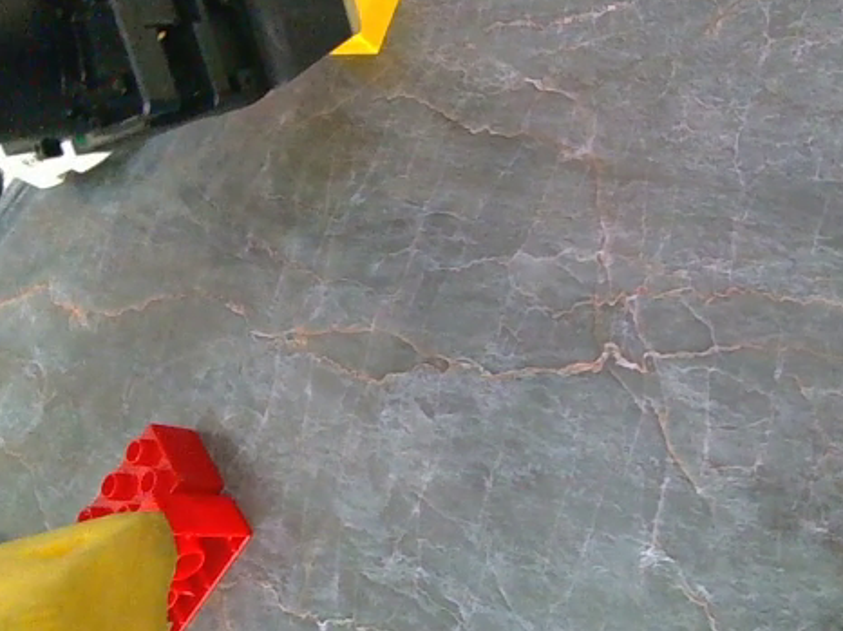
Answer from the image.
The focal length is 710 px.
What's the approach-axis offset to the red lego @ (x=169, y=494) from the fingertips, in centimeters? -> approximately 11 cm
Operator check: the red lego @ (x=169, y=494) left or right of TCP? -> left
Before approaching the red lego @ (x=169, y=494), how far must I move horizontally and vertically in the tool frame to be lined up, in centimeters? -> left: 12 cm, down: 9 cm
